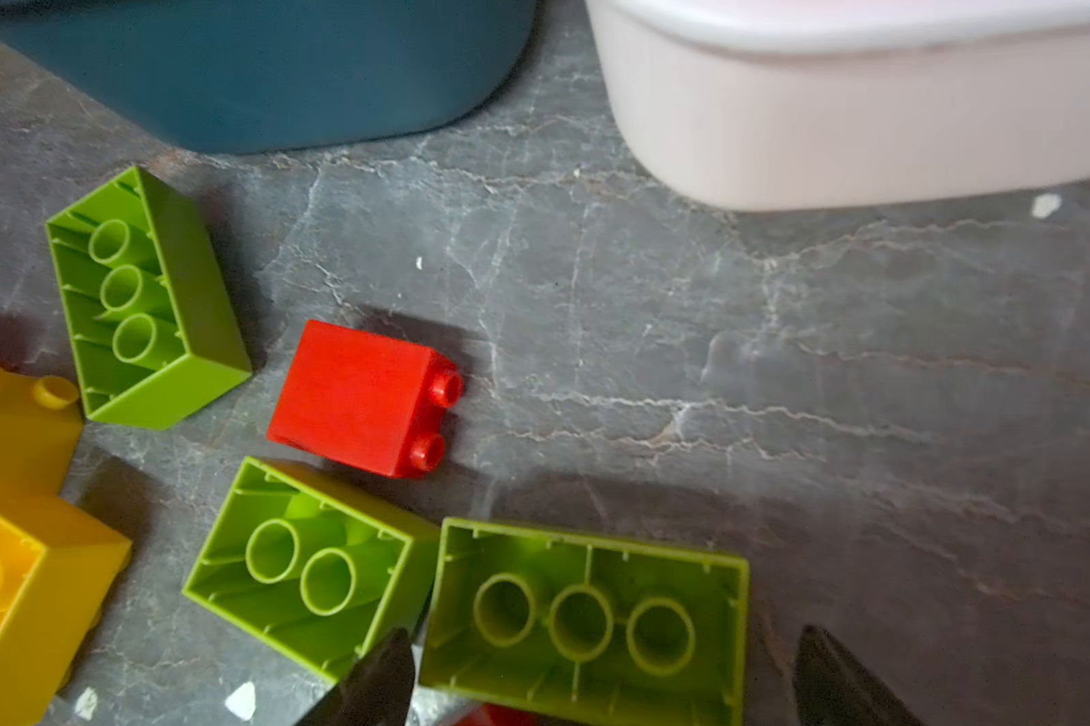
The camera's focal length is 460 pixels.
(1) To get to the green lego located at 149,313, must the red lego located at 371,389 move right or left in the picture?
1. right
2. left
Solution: 2
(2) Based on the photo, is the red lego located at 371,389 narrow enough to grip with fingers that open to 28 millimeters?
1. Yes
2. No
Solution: 2
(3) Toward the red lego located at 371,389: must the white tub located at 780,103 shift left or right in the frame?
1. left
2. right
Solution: 1
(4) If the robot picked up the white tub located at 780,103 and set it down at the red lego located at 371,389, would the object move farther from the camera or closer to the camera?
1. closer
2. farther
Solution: 2
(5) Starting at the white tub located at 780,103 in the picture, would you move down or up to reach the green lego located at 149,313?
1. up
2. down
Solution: 2
